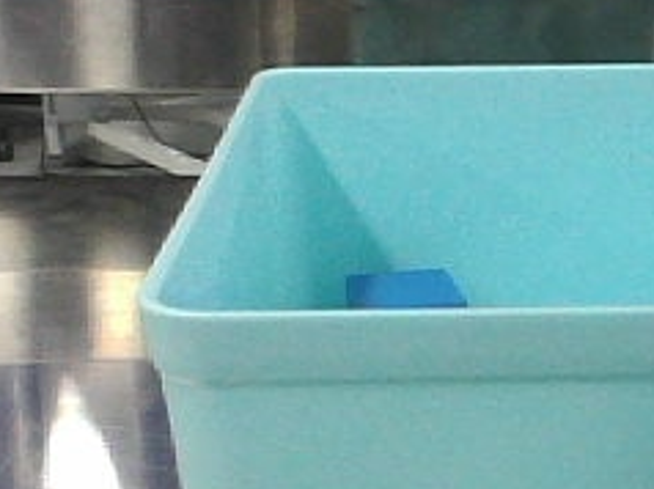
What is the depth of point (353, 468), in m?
0.263
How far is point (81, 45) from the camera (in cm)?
68.9
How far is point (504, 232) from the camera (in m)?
0.483
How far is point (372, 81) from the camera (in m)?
0.465
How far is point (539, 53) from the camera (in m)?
0.689
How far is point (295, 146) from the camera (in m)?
0.471
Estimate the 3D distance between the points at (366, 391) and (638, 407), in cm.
5.2
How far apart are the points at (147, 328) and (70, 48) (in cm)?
48.8
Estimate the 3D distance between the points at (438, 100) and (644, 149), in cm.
7.4
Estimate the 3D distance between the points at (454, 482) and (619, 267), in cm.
23.8
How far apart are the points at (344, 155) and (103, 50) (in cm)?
27.7
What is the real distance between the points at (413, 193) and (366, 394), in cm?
23.4
